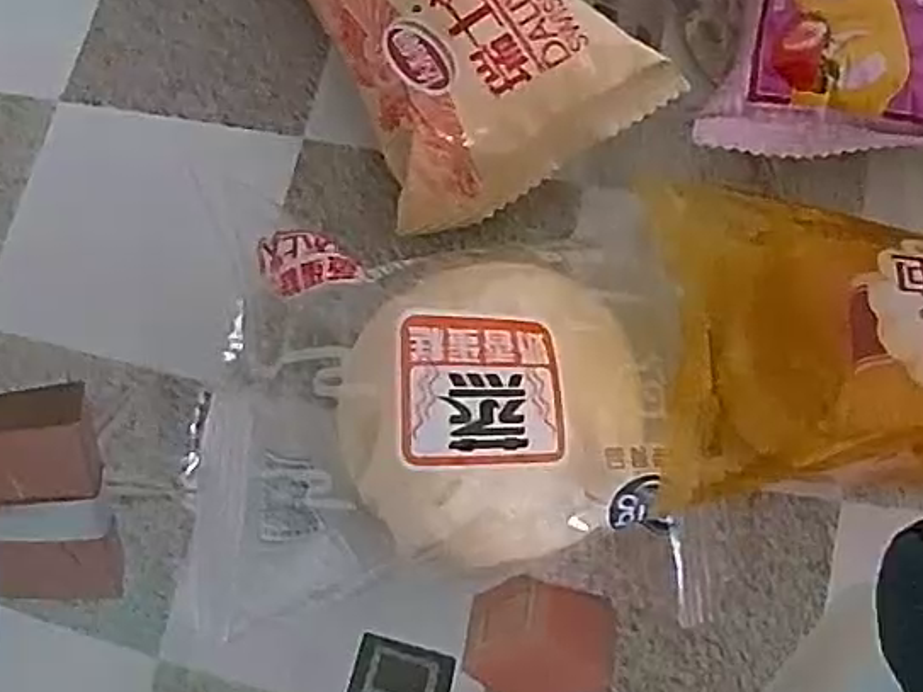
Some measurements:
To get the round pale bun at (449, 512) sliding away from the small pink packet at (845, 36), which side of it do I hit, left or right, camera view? right
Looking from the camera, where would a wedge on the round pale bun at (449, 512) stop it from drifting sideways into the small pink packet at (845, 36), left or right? right
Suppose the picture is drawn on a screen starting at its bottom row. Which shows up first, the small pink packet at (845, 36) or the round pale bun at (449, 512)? the round pale bun
